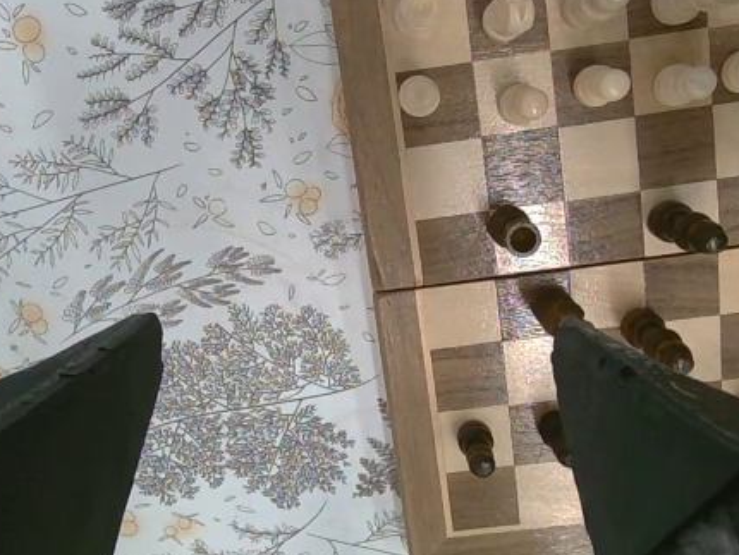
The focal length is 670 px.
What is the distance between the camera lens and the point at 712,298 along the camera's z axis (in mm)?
282

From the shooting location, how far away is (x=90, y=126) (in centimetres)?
29.6

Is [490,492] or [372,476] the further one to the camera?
[372,476]

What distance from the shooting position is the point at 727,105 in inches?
10.31

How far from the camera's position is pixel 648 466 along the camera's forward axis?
101 mm

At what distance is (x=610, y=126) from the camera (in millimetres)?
265

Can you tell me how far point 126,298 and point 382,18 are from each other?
174 millimetres

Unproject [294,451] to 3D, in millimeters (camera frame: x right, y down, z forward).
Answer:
(-37, 85, 334)

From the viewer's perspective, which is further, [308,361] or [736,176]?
[308,361]

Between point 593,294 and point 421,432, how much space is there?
0.313ft

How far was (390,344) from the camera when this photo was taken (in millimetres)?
290

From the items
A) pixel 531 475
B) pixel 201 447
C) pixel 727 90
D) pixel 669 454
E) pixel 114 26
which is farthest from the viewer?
pixel 201 447

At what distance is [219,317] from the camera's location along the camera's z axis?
1.041 ft

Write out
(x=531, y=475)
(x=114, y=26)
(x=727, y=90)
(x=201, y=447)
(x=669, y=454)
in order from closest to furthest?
(x=669, y=454)
(x=727, y=90)
(x=114, y=26)
(x=531, y=475)
(x=201, y=447)

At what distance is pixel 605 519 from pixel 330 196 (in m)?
0.207

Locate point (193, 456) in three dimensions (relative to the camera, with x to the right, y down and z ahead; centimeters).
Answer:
(-8.8, 8.9, 33.6)

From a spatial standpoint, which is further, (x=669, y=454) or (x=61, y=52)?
(x=61, y=52)

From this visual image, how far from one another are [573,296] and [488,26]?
0.115 metres

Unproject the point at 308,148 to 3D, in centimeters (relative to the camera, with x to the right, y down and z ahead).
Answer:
(-2.7, -5.7, 29.6)

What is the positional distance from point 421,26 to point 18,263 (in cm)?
21.7

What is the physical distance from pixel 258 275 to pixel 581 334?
0.203 m

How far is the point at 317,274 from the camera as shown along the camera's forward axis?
0.311 m

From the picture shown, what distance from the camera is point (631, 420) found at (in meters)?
0.106
